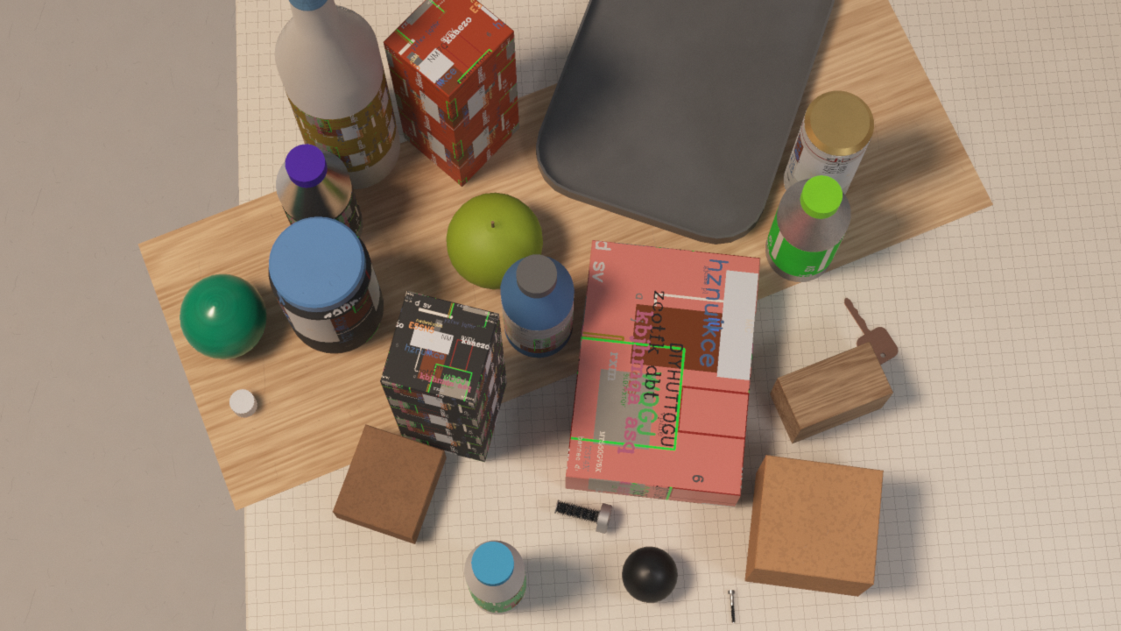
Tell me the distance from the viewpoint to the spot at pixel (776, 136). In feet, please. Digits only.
4.8
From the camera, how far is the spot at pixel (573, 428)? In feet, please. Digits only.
4.4
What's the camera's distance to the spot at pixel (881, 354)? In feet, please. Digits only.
4.6
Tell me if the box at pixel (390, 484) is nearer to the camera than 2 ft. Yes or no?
no
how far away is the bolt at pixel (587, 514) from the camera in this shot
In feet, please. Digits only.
4.5
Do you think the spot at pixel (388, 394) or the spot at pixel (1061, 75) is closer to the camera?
spot at pixel (388, 394)
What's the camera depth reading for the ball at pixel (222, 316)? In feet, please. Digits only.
4.4
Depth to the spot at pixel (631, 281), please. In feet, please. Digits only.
4.5
